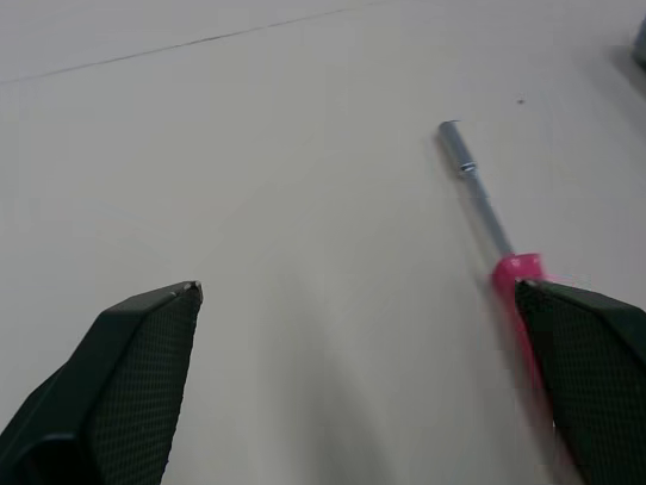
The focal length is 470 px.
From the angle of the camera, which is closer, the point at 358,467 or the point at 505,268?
the point at 358,467

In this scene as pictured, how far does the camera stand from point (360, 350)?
177 mm

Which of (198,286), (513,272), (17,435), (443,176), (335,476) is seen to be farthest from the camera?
(443,176)

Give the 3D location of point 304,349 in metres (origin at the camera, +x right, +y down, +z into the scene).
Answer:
(-0.007, 0.041, 0.177)

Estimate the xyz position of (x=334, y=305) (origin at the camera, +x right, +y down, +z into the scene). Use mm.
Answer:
(4, 25, 188)

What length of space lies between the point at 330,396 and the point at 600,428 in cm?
10.7

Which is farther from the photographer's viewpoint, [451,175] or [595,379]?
[451,175]

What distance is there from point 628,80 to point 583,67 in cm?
2.5

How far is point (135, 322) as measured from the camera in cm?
7.1

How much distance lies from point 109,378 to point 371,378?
0.405ft

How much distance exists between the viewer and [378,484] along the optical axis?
150 mm

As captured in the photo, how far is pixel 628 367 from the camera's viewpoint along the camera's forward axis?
6.5 cm

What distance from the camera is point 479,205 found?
0.213 meters

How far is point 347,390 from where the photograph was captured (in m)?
0.168

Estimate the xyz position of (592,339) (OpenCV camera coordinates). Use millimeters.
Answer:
(43, 16, 74)

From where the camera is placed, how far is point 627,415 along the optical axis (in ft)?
0.216

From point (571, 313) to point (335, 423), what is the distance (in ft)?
0.340

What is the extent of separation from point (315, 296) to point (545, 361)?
111 millimetres

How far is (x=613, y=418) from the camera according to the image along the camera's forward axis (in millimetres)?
69

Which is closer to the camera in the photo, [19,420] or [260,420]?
[19,420]

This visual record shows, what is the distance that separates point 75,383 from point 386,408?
0.124 metres

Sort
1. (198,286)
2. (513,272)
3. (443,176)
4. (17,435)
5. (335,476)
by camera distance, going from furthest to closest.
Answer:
(443,176), (513,272), (335,476), (198,286), (17,435)

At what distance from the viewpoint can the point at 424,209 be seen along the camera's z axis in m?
0.216
